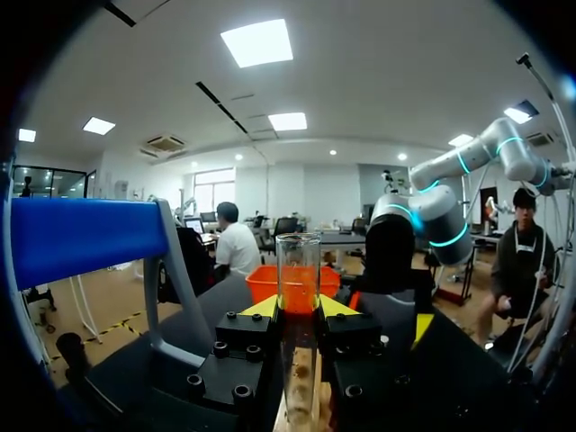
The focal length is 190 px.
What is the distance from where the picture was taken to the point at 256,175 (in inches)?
205.95

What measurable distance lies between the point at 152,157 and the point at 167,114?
7.413ft

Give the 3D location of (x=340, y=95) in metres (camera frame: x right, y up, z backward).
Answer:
(0.590, 1.771, -2.131)

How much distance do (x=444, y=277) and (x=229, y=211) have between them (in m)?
3.50

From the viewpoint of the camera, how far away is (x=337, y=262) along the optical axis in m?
3.39

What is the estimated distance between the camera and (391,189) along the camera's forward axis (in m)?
2.15

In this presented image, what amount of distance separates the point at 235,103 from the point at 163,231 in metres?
2.81

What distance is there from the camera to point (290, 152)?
4.34 metres

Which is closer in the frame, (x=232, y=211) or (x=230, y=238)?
(x=230, y=238)

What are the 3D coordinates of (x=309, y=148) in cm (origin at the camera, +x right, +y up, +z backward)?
(26.5, 174.8, -407.6)

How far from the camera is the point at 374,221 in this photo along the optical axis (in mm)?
242

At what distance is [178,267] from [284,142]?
3.95m

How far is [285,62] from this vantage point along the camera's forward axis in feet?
4.89

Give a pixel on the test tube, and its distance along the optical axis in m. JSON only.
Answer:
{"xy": [299, 305], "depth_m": 0.084}

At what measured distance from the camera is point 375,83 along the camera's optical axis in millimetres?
1737

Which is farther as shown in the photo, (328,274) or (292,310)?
(328,274)

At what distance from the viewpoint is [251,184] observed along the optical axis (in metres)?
5.24

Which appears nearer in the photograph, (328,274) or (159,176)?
(328,274)
